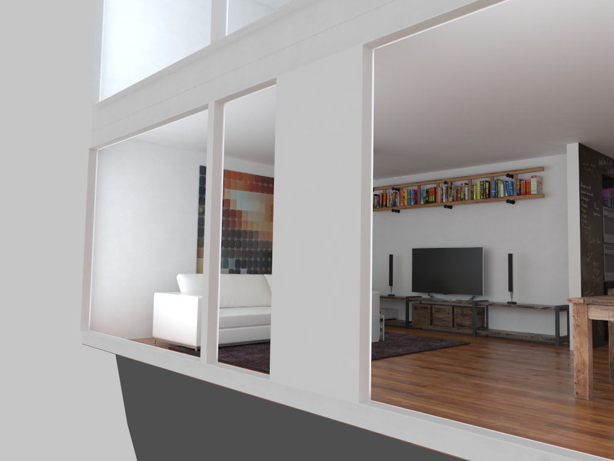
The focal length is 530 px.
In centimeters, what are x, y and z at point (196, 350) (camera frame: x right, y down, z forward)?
(-117, 127, 564)

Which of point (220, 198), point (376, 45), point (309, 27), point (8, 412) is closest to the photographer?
point (376, 45)

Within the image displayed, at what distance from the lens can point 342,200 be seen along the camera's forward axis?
3.20 meters

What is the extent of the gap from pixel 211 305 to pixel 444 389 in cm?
193

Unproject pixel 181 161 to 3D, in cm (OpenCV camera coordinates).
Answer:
(-170, -93, 721)

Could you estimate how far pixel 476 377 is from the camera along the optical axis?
183 inches

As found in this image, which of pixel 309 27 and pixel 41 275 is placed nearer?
pixel 309 27

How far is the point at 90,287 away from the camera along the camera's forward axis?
610 centimetres

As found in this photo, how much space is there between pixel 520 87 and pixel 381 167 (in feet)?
12.3

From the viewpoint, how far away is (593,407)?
144 inches

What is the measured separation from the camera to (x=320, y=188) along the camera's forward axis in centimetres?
334

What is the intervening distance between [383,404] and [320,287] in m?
0.78

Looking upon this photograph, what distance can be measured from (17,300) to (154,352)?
308 centimetres

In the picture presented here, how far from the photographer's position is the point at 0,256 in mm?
6853

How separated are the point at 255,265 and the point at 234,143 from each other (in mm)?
1997

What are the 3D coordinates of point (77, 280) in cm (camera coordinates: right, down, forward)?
(-331, 71, 765)

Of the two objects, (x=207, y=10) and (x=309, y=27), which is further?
(x=207, y=10)

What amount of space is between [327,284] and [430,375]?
6.49ft

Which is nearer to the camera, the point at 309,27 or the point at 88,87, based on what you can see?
the point at 309,27

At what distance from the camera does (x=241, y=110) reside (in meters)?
5.39

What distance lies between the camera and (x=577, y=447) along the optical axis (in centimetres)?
283

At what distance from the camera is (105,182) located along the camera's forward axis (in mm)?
6474

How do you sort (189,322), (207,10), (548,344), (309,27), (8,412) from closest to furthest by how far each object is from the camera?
(309,27) → (189,322) → (8,412) → (548,344) → (207,10)
